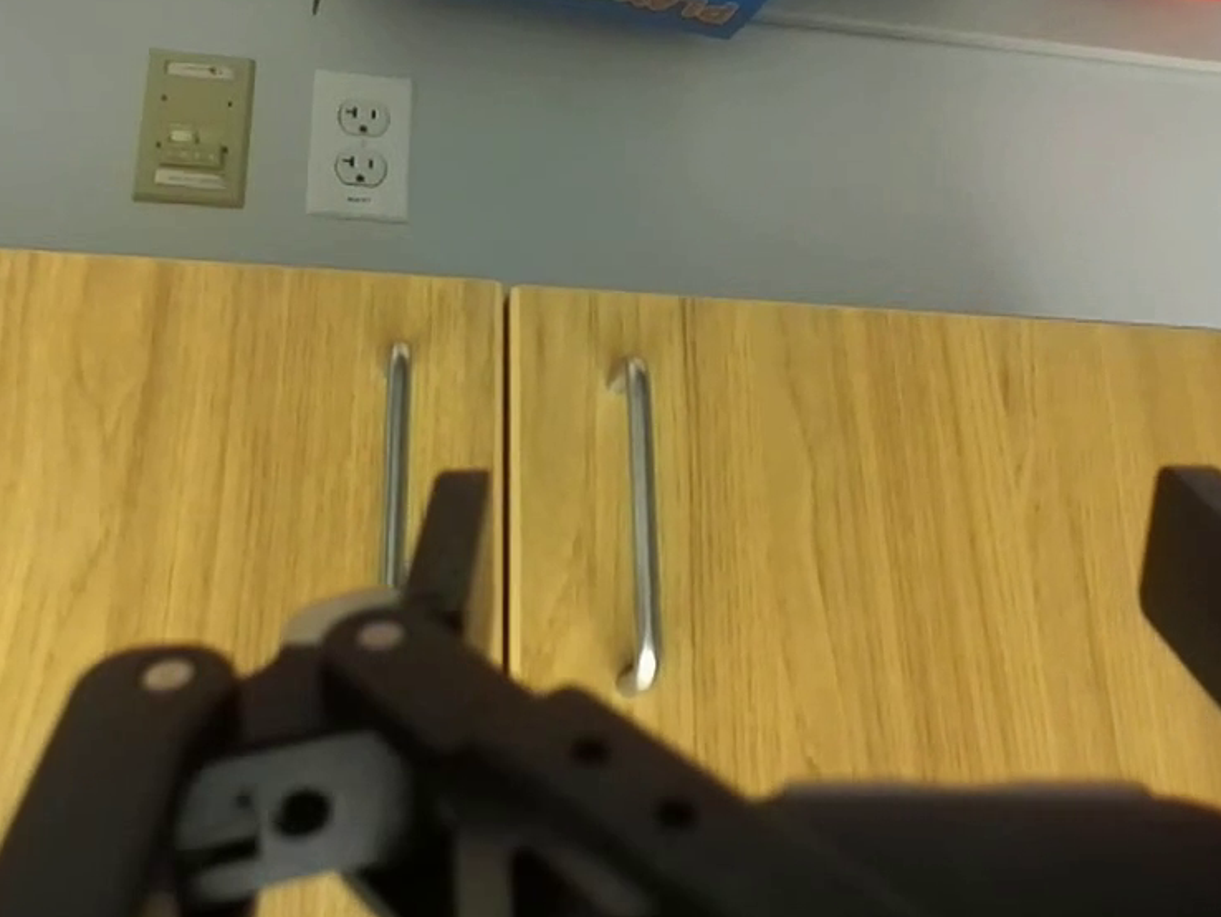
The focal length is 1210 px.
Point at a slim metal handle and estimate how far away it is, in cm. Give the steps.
Pixel: (642, 671)
Edges: (639, 694), (644, 365)
Apparent span = sqrt((644 - 639)**2 + (694 - 365)**2) = 329 px
Actual span ~ 10.6 cm
Distance from the camera = focal length * actual span / apparent span = 1210 * 10.6 / 329 = 39.0 cm
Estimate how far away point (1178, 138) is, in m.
0.987
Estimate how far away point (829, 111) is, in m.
0.922
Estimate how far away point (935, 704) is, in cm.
40.3
